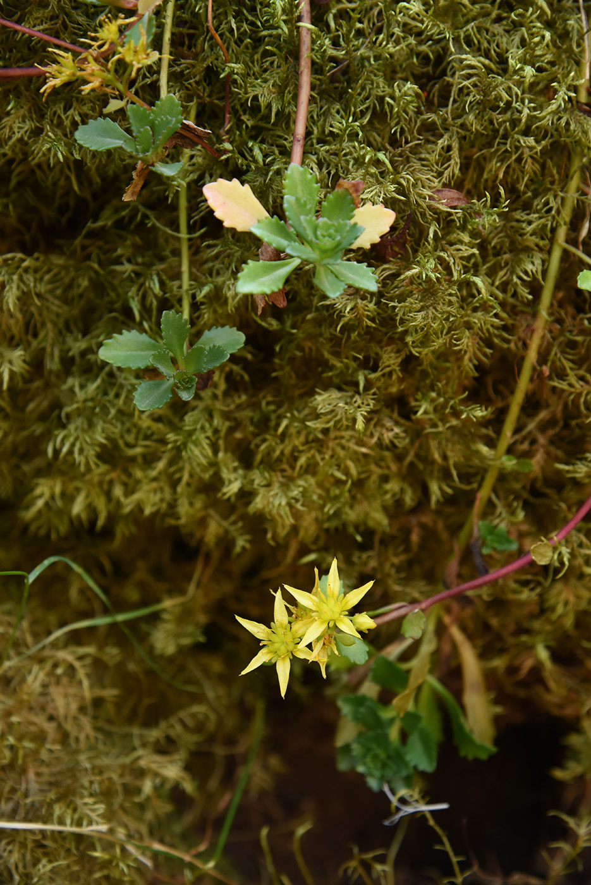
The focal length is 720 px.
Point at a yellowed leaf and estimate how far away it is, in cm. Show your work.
Pixel: (474, 689)
Edge pixels: (458, 626), (487, 743)
Apparent size = √((487 - 458)² + (743 - 626)²) = 121 px
Real size ≈ 2.3 cm
Depth = focal length × real size / apparent size = 720 × 2.3 / 121 = 13.7 cm
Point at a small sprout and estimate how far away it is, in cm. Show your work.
Pixel: (303, 232)
Edge pixels: (205, 198), (377, 241)
Apparent size = √((377 - 205)² + (241 - 198)²) = 177 px
Real size ≈ 2.6 cm
Depth = focal length × real size / apparent size = 720 × 2.6 / 177 = 10.6 cm
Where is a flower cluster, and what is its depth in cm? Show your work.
Pixel: (308, 626)
Edge pixels: (241, 674), (371, 584)
Apparent size = √((371 - 241)² + (674 - 584)²) = 158 px
Real size ≈ 2.3 cm
Depth = focal length × real size / apparent size = 720 × 2.3 / 158 = 10.5 cm
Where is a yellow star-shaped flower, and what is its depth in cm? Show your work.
Pixel: (276, 643)
Edge pixels: (277, 591), (282, 696)
Apparent size = √((282 - 277)² + (696 - 591)²) = 105 px
Real size ≈ 1.6 cm
Depth = focal length × real size / apparent size = 720 × 1.6 / 105 = 11.0 cm
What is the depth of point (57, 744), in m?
0.144
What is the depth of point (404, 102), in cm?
11.9
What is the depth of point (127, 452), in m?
0.136
